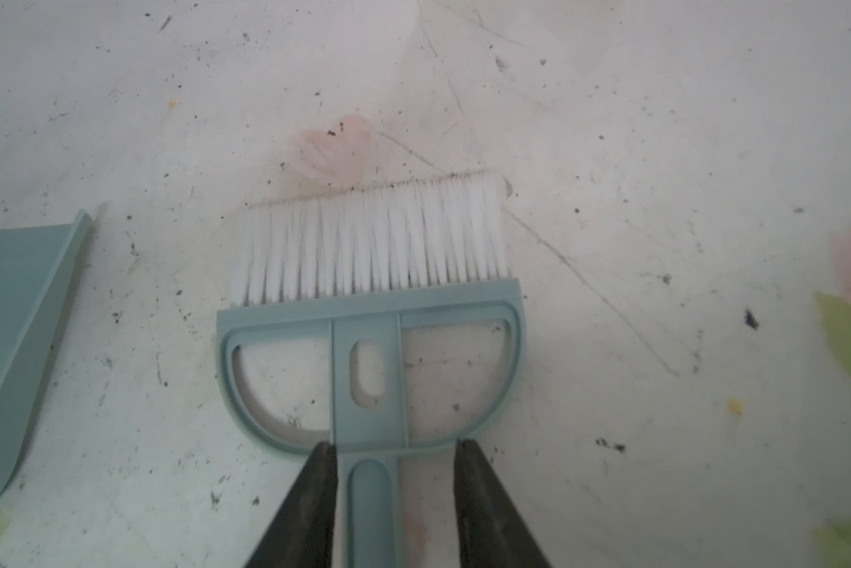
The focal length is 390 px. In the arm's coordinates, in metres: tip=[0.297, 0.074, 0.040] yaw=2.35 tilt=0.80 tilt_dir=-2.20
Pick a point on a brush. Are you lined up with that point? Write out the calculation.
Brush: pixel (366, 321)
Where the gripper would land if lowered straight down: (406, 441)
Error right in the picture ≈ -0.014 m
Error up in the picture ≈ 0.037 m
Picture right, in the arm's axes = (cos(yaw), sin(yaw)) = (cos(2.35), sin(2.35)) = (-0.703, 0.711)
Picture up, in the arm's axes = (-sin(yaw), cos(yaw)) = (-0.711, -0.703)
Move = error right · picture right + error up · picture up = -0.014 · (-0.703, 0.711) + 0.037 · (-0.711, -0.703) = (-0.016, -0.036) m
Target = tip + move = (0.297, 0.074) + (-0.016, -0.036) = (0.281, 0.038) m
Length of the move = √((-0.016)² + (-0.036)²) = 0.039 m
Lined up (within 0.02 m)? 0.039 ≥ 0.02, so no
